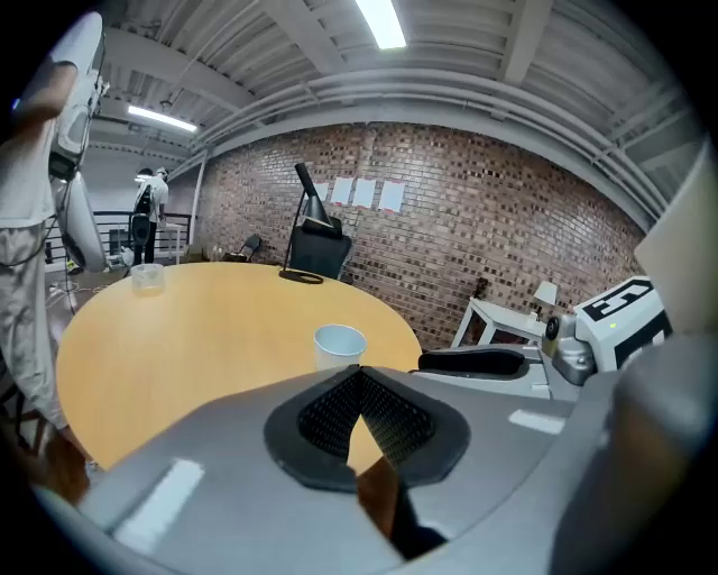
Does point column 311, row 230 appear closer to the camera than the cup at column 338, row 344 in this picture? Nope
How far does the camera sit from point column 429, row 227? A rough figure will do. Approximately 5 feet.
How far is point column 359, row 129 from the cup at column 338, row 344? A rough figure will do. Approximately 8 feet.
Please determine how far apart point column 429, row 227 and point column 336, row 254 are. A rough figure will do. Around 3 feet.
